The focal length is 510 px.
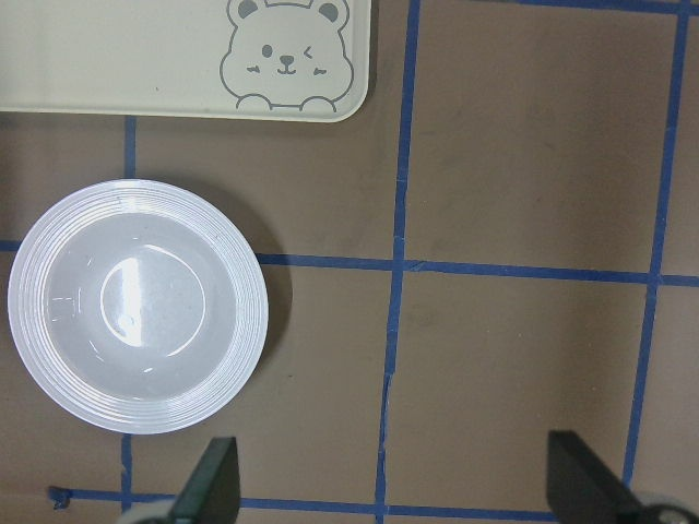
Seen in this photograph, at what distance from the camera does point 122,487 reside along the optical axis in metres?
0.488

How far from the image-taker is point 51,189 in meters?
0.454

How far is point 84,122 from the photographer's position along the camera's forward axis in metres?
0.447

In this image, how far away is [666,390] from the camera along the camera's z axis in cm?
47.8

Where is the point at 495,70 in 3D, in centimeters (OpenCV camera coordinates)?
(12.5, -16.8, 44.4)

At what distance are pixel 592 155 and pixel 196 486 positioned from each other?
1.454 feet

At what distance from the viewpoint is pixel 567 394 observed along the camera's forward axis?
479 millimetres

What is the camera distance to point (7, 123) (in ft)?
1.467

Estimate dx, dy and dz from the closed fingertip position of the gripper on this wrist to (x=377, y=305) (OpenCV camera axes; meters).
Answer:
(0.012, -0.018, 0.308)

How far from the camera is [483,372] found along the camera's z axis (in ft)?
1.561

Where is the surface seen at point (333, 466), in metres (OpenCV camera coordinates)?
(-0.017, 0.196, 0.486)

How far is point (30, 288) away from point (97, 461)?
0.585 feet

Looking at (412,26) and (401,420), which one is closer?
(412,26)

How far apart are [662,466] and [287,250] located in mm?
415

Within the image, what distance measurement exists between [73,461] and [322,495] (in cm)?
24.1

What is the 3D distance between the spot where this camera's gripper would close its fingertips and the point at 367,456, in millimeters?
349

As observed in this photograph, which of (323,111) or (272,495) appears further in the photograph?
(272,495)

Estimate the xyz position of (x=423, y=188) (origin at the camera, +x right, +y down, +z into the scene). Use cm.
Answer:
(6.4, -6.6, 45.6)

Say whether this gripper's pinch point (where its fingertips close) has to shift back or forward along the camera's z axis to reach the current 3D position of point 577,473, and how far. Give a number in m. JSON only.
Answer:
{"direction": "back", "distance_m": 0.034}

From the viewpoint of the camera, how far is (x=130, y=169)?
45.2 cm

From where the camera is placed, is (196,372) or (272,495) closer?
(196,372)

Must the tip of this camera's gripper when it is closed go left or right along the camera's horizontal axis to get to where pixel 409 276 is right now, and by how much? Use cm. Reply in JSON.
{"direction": "right", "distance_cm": 4.1}

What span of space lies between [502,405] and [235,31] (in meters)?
0.415

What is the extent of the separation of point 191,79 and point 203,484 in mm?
399

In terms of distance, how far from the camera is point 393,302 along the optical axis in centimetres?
46.8
